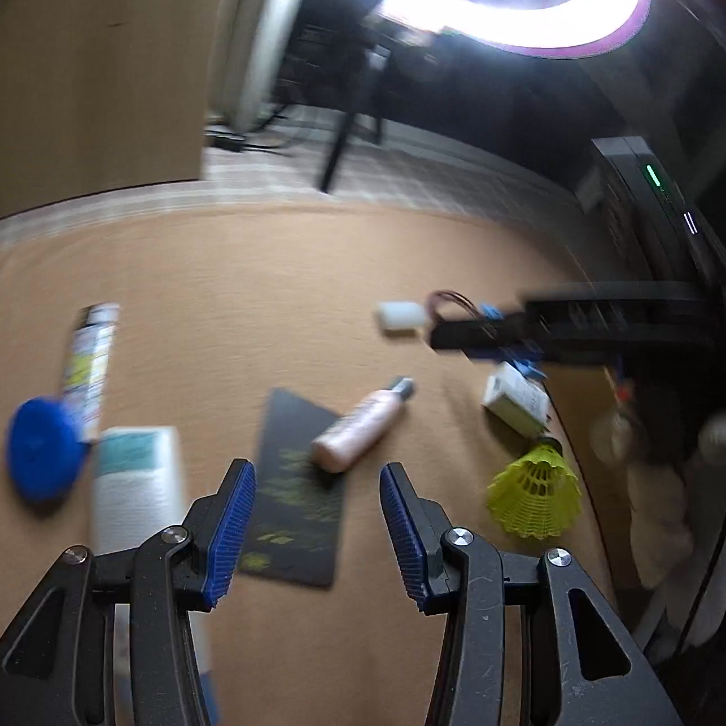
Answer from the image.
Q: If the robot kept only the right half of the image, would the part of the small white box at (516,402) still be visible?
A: Yes
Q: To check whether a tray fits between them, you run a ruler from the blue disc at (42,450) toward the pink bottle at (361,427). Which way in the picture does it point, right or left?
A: Right
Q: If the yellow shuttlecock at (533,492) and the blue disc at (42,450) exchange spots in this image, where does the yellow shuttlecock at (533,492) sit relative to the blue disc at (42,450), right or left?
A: Left
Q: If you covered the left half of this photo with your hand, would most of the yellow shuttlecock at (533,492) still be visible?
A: Yes
